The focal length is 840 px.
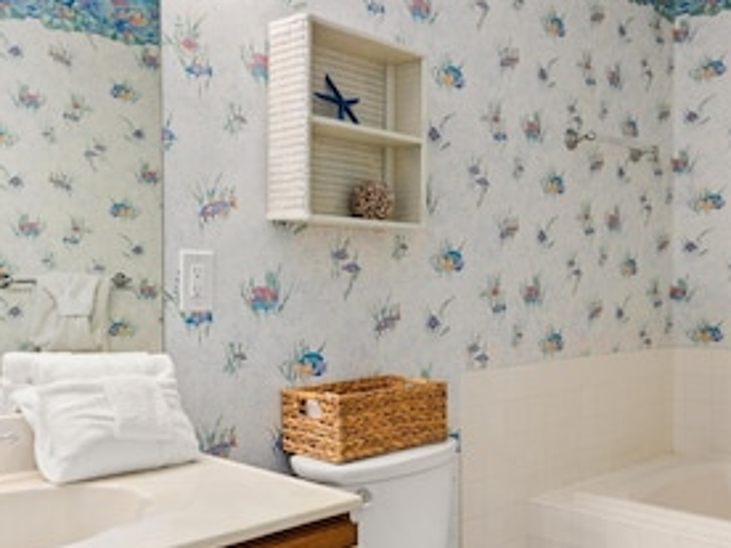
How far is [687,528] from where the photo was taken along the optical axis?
2335 millimetres

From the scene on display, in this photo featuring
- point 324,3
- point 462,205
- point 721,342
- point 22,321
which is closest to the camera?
point 22,321

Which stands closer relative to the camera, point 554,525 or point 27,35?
point 27,35

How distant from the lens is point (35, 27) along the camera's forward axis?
160 centimetres

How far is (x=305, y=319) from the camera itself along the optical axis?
2.02 meters

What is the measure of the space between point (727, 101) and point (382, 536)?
2312mm

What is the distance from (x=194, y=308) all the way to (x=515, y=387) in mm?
1205

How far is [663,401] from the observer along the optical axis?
333cm

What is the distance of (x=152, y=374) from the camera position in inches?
65.4

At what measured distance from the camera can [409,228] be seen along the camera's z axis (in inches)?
83.9

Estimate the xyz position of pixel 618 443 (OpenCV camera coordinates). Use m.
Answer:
(0.93, 0.63, 3.06)

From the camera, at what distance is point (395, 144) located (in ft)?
7.22

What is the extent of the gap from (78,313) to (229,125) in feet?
1.78

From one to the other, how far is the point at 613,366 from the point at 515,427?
627mm

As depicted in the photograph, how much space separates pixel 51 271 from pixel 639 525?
179 cm

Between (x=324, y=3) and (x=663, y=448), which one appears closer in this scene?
(x=324, y=3)

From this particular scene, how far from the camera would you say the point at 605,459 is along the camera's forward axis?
299cm

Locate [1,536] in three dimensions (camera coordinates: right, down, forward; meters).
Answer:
(-0.60, 0.43, 1.35)

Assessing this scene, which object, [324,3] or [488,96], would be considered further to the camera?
[488,96]

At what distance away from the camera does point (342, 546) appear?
1332 millimetres

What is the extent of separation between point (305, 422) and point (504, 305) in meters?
0.95

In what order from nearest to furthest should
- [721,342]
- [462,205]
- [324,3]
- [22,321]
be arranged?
[22,321] < [324,3] < [462,205] < [721,342]

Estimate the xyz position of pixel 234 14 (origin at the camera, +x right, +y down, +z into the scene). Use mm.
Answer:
(-290, -571, 1885)
